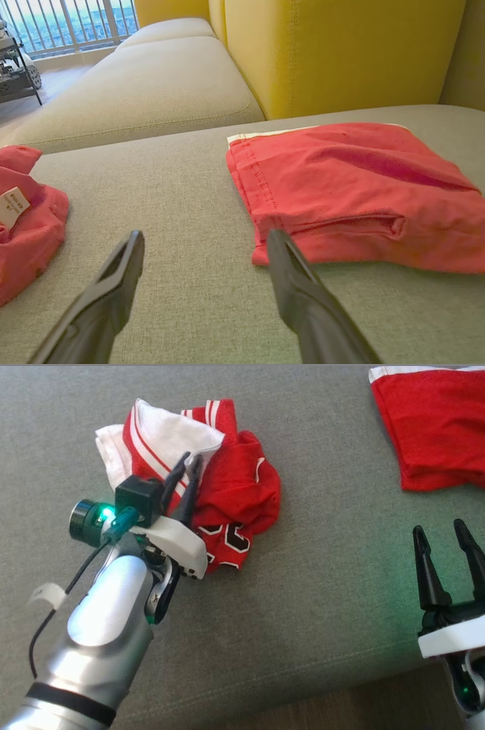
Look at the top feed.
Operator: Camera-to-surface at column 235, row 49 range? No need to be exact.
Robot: 112 cm.
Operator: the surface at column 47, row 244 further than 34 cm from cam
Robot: No.
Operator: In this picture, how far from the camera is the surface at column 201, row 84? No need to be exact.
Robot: 74 cm.
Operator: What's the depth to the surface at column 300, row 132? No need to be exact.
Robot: 28 cm.
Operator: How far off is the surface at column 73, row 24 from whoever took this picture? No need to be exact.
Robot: 347 cm.
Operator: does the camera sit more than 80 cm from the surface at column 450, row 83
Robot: No.
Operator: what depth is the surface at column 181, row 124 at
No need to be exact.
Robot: 61 cm.
